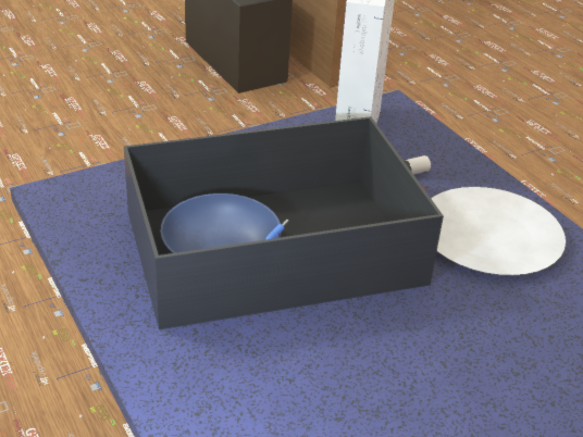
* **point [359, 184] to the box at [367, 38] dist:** 0.24 m.
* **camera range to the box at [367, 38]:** 1.32 m.
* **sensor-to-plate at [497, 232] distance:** 1.35 m.
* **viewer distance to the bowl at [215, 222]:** 1.31 m.
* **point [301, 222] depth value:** 1.34 m.
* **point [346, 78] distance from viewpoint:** 1.37 m.
